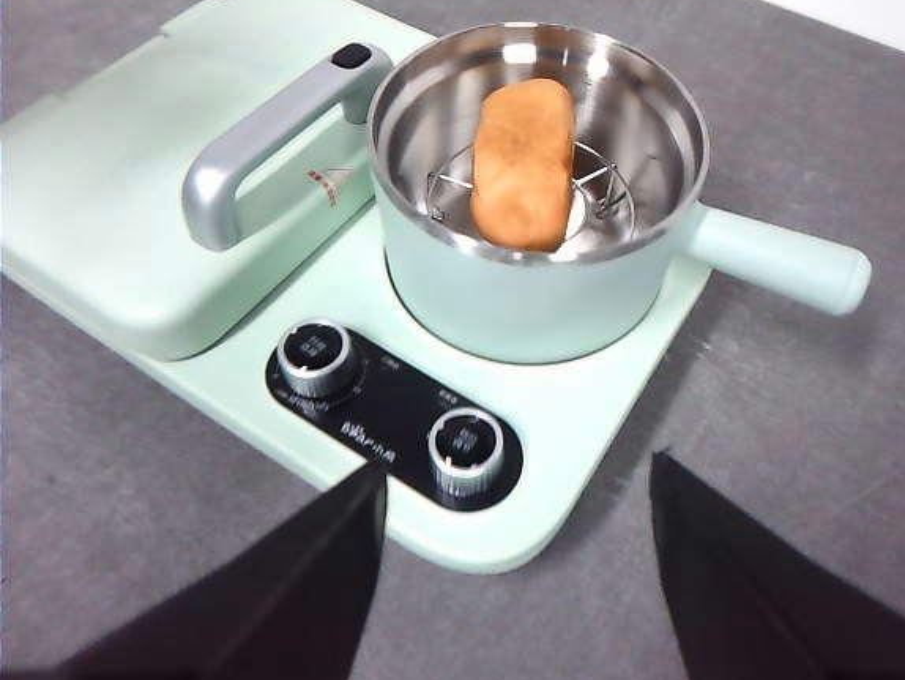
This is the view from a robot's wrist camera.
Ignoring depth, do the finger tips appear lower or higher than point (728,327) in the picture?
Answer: lower
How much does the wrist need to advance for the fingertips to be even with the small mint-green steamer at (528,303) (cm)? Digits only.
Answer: 18.7
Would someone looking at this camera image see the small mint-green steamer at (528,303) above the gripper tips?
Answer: yes
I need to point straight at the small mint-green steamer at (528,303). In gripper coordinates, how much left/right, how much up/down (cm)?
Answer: 0.4 to the right and 3.8 down
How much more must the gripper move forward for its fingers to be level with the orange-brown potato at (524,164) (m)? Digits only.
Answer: 0.217
